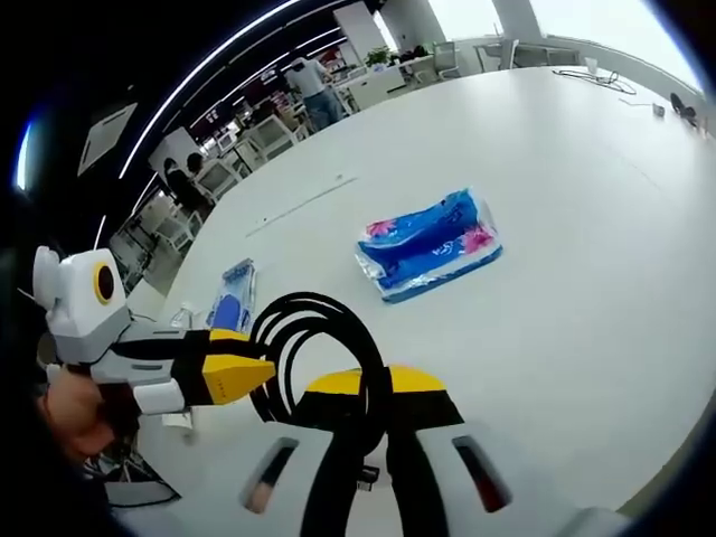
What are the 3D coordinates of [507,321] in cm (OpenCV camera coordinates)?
(11.2, 5.0, 16.6)

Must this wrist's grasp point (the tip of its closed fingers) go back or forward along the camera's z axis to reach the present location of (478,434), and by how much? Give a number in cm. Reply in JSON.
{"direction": "back", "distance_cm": 7.9}

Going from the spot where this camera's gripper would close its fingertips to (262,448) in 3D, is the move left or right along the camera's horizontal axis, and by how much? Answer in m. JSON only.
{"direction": "left", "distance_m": 0.040}

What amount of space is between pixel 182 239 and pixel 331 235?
3.358 meters

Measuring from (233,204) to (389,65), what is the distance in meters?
3.090

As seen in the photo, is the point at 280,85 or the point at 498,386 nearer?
the point at 498,386

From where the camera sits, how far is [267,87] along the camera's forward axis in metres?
2.317

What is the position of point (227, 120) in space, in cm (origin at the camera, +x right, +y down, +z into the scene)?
(-209.1, -205.3, 253.3)

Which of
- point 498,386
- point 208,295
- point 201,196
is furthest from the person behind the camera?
point 201,196

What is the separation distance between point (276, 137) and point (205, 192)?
1.191 metres

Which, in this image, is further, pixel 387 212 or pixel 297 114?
pixel 297 114

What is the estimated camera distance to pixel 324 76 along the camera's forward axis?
205.6cm

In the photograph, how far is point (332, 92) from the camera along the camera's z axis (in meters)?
2.266

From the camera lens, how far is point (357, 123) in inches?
27.75

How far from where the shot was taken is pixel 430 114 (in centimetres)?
51.4

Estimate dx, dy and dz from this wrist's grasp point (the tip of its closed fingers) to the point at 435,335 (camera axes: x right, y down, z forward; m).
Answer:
(0.044, 0.008, 0.060)

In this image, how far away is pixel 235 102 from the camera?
2.405 m

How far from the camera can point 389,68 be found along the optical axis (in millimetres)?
2314

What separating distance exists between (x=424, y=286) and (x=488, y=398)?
0.387 ft

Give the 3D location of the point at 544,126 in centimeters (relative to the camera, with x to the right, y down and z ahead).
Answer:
(33.2, -25.6, 30.5)

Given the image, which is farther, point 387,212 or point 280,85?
point 280,85

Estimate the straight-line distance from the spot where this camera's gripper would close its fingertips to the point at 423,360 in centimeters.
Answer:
6.4

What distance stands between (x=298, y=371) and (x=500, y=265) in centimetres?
22.7

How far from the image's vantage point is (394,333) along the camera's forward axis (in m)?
0.205

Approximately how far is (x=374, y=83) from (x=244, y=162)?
222.7 cm

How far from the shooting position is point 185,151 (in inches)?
148.51

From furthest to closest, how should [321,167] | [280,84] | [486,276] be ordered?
1. [280,84]
2. [321,167]
3. [486,276]
